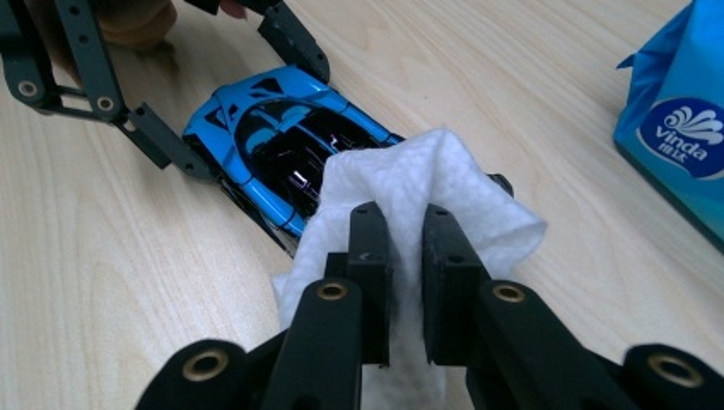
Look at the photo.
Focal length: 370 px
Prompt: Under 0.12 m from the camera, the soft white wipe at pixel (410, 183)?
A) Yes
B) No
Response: A

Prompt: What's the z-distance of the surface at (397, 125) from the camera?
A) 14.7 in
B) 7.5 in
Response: B

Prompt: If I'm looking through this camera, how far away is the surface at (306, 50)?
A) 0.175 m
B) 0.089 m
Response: A

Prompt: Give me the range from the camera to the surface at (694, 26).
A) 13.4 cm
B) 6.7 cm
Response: A

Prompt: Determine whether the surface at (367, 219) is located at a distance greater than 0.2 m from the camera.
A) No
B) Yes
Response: A

